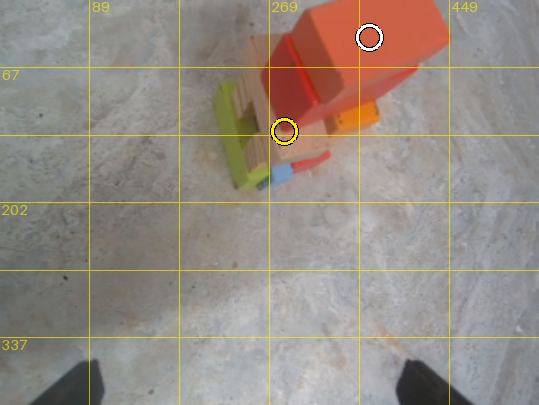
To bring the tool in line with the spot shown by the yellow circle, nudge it right.
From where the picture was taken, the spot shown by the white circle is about 12 cm away.
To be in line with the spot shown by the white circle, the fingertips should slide 5 cm to the right.
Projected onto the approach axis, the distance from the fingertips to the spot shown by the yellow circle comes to 9 cm.
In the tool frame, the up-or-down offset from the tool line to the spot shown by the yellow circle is 4 cm up.
